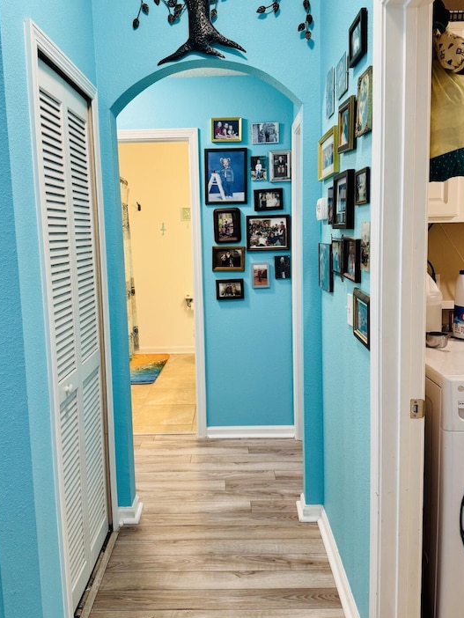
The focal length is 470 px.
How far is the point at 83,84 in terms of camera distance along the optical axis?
192 cm

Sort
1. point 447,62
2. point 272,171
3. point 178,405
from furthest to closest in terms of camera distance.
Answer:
point 178,405 → point 272,171 → point 447,62

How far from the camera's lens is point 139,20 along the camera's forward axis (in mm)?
2079

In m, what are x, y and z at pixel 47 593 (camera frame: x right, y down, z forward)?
(-0.58, 0.89, 1.51)

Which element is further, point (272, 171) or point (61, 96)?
point (272, 171)

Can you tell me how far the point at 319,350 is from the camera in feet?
7.63

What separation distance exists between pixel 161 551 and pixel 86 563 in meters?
0.38

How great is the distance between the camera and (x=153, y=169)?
218 inches

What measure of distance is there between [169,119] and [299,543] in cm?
264

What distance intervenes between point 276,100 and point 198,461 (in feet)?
7.95

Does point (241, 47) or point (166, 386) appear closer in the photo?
point (241, 47)

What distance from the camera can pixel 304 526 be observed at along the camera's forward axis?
240 centimetres

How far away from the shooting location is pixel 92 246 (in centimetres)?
211

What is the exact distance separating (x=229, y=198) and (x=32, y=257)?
198 cm

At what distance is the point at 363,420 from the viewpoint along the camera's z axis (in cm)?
159

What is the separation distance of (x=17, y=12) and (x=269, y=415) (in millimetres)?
2801

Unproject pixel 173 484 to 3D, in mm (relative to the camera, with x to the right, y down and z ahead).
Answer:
(-342, 1025, 2809)

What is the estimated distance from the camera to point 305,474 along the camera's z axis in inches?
96.0

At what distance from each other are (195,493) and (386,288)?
188cm

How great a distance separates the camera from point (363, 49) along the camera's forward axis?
4.69ft

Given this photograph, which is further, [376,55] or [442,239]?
[442,239]

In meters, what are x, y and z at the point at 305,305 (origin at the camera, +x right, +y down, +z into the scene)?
(0.36, -0.02, 2.34)

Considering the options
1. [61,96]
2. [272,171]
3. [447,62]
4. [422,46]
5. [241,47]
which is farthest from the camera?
[272,171]
